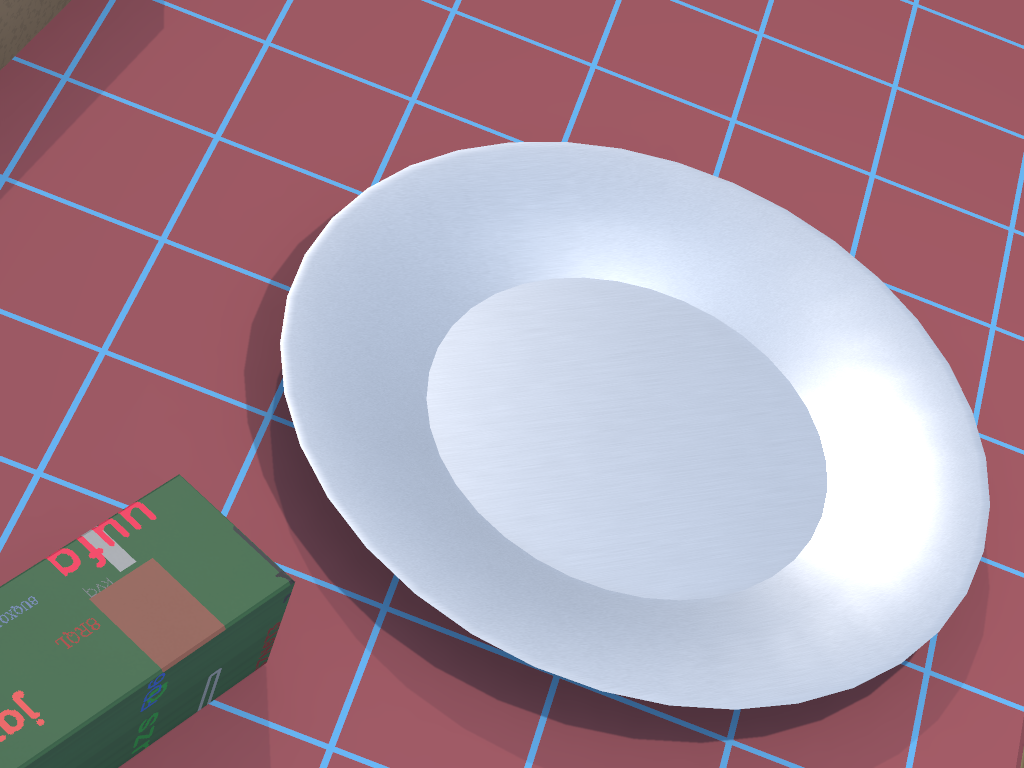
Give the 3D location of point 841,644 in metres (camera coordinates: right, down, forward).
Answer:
(0.094, 0.074, 0.792)

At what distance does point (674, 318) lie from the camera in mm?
878

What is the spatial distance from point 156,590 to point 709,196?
0.894ft

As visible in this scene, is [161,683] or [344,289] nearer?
[161,683]

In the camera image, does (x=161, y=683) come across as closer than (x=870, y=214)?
Yes

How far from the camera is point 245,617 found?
71.4 centimetres

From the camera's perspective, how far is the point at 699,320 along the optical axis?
34.68 inches

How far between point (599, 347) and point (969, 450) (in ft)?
0.387

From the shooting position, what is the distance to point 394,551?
76.7cm

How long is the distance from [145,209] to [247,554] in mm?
166

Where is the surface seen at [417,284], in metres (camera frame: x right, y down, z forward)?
(-0.029, -0.030, 0.849)

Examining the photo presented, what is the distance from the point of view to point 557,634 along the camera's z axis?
767mm

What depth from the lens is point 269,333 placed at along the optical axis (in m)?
0.832

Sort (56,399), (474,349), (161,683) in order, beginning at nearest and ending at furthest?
(161,683), (56,399), (474,349)

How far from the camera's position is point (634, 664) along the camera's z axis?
76.7 centimetres

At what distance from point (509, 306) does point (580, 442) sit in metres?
0.056

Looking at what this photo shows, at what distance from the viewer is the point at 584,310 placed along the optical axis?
870mm

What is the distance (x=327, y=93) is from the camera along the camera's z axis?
910 mm

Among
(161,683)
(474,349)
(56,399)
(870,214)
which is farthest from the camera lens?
(870,214)

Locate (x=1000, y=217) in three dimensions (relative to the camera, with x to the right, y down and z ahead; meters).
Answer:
(0.169, -0.058, 0.962)

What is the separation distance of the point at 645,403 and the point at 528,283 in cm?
5.6

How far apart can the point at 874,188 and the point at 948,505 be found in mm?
154

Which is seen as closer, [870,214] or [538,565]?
[538,565]
